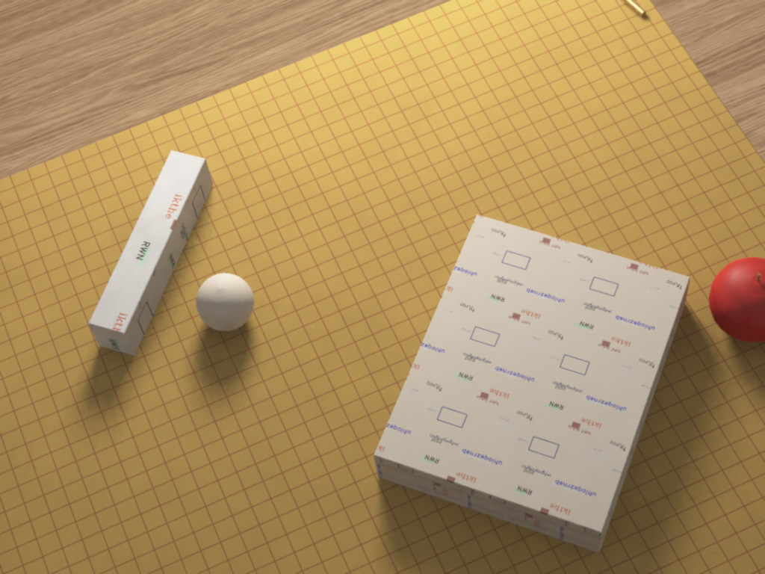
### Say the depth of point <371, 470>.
138 cm

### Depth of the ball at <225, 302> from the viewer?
142 cm

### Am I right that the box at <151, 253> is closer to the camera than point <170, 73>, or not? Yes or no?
yes

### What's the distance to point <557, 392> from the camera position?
135 cm

